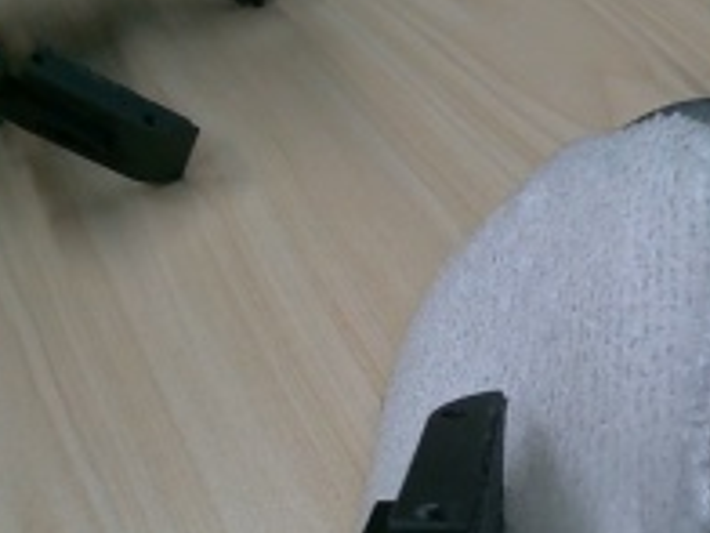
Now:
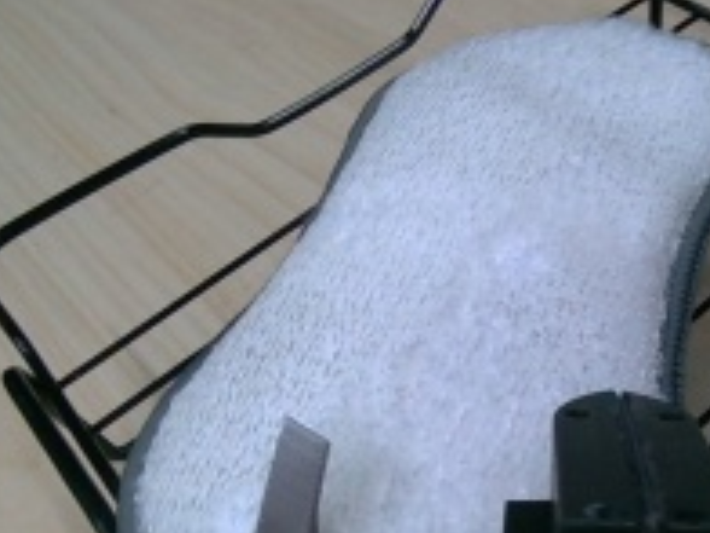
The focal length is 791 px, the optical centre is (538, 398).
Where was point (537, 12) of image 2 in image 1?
out of view
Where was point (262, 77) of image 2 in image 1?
out of view
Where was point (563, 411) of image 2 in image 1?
on the gripper
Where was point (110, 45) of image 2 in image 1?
out of view
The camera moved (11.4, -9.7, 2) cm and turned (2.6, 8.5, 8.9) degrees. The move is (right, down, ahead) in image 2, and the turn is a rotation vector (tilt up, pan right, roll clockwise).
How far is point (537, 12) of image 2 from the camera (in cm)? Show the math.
Match in image 1: out of view, so can't triangulate
Estimated depth ≈ 28.3 cm
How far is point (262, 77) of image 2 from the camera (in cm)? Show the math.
Match in image 1: out of view, so can't triangulate
Estimated depth ≈ 27.8 cm
